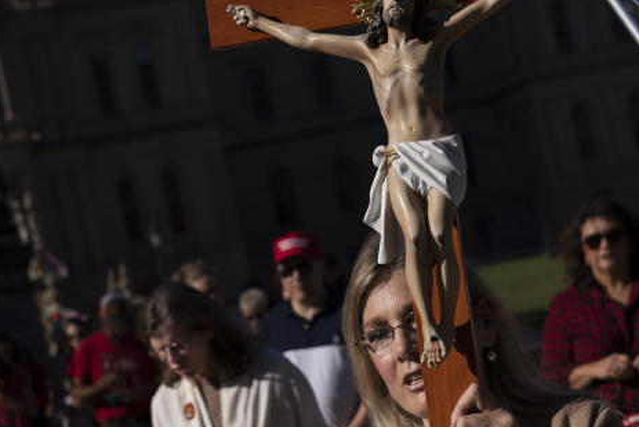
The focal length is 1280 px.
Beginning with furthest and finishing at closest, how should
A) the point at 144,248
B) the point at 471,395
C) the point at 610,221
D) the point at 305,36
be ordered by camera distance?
the point at 144,248 > the point at 610,221 > the point at 305,36 > the point at 471,395

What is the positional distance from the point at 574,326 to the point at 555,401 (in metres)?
2.85

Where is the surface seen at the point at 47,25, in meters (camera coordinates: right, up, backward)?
(-10.28, 7.12, -49.18)

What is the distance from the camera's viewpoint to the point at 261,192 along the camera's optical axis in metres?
56.4

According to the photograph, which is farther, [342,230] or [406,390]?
[342,230]

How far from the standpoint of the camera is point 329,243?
56745 mm

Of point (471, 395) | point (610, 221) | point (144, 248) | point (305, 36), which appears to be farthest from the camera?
point (144, 248)

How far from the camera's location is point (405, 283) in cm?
260

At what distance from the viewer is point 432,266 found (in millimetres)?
2367

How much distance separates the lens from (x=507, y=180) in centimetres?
5803

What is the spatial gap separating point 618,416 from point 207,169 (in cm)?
4835

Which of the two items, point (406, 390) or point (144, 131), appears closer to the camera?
point (406, 390)

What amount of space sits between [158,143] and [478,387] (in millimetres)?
48703

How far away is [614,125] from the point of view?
55.5m

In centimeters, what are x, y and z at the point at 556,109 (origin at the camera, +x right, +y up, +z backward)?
(1034, 451, -5525)

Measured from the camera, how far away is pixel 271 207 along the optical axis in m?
56.5

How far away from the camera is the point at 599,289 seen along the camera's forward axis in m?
5.35

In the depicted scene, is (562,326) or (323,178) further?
(323,178)

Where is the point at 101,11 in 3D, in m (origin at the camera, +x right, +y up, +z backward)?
(-8.44, 7.82, -50.21)

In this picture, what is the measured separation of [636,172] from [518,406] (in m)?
54.7

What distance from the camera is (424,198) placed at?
2.40 metres

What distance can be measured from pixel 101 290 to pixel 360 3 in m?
46.2

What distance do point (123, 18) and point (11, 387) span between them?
4126 centimetres
